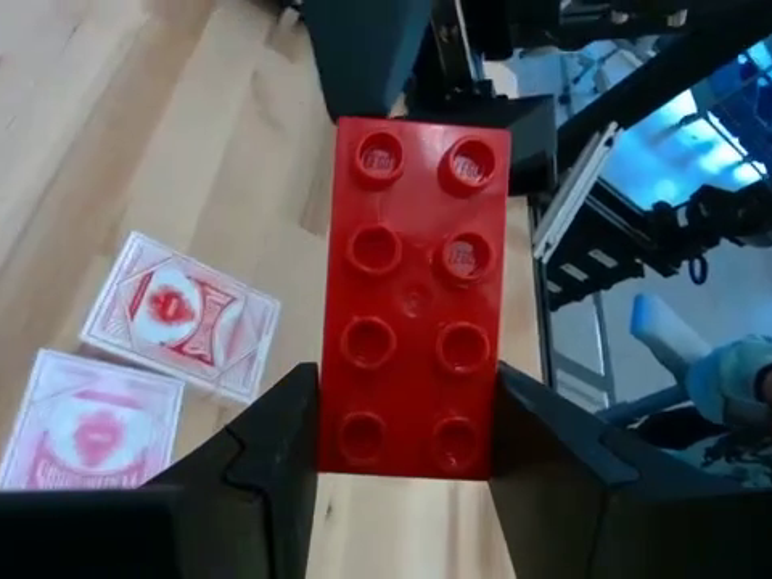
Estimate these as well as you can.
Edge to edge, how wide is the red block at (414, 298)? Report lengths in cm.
3.2 centimetres
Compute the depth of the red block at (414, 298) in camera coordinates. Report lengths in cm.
9.4 centimetres
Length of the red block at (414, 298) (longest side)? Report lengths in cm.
6.3 centimetres
